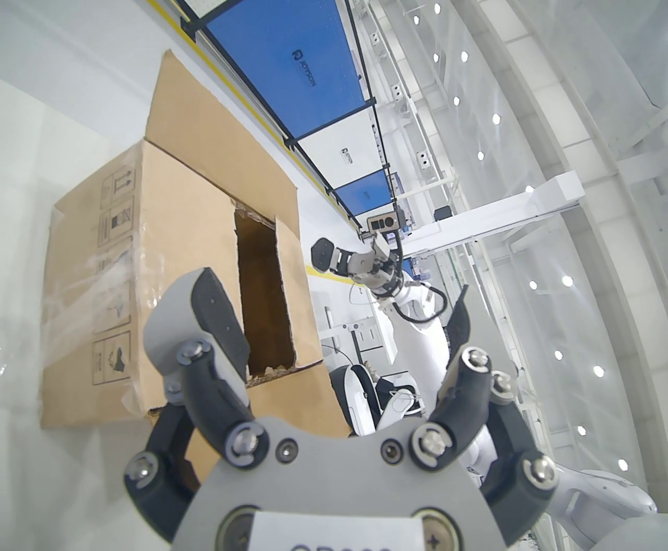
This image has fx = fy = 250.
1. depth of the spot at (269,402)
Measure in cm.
That's 27.5 cm.
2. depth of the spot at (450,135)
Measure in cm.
That's 753.5 cm.
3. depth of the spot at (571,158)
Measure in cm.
That's 548.2 cm.
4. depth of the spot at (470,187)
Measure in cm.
That's 767.5 cm.
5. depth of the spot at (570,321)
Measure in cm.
That's 614.8 cm.
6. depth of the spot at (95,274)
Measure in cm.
That's 19.6 cm.
